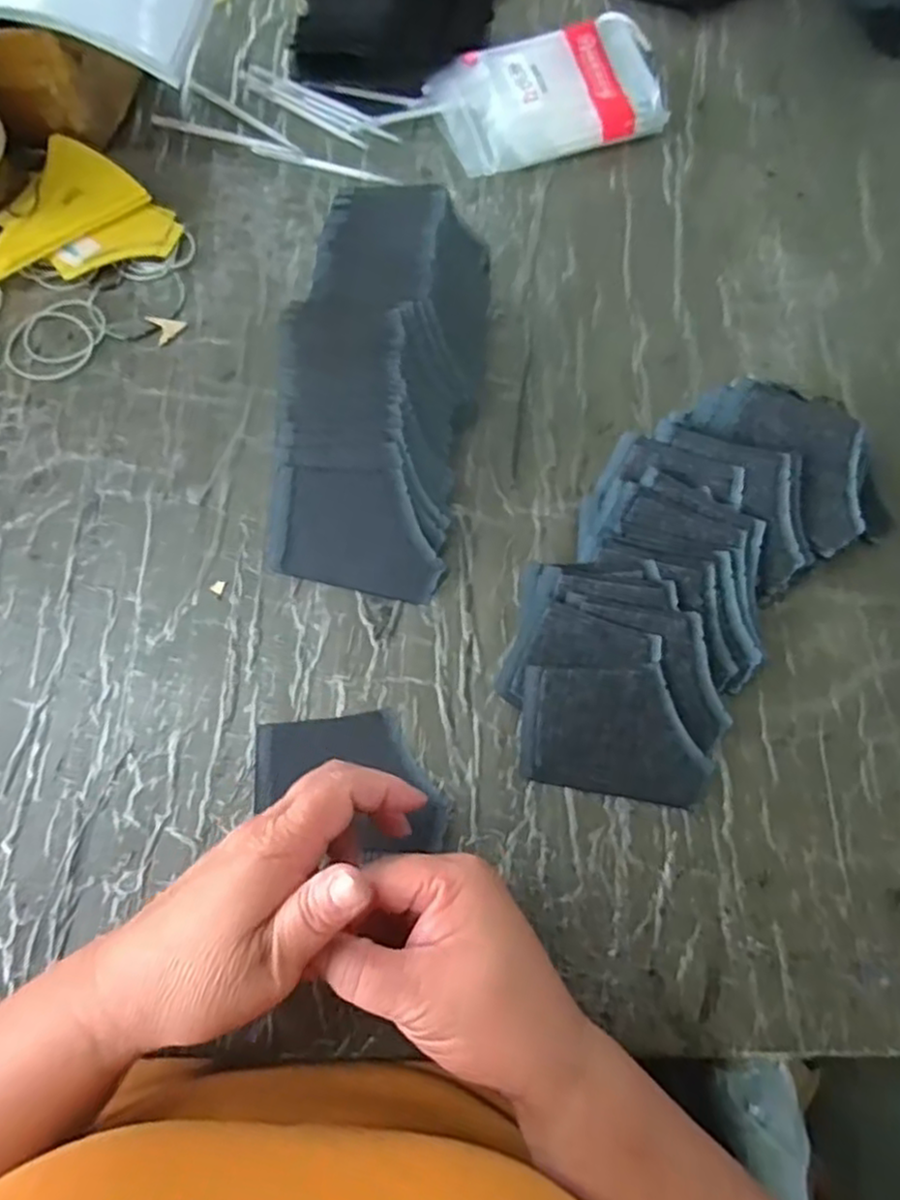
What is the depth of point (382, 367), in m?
0.417
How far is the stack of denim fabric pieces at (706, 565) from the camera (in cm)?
41.2
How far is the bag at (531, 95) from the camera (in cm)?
53.6
